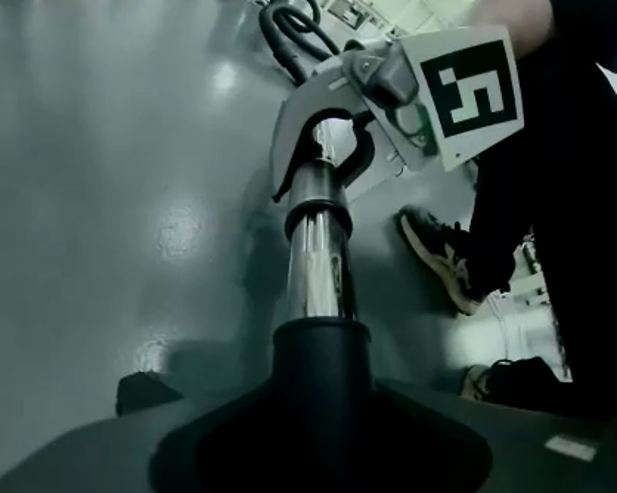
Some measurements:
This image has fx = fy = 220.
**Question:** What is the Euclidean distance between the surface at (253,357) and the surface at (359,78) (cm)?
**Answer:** 23.6

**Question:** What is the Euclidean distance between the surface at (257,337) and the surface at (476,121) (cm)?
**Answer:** 24.7

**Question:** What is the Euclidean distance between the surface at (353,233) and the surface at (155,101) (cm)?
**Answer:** 36.3

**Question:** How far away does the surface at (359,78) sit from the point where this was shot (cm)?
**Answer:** 12.4

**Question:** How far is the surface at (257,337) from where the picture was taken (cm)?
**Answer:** 20.2

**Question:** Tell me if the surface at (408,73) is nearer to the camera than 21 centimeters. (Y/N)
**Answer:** Y

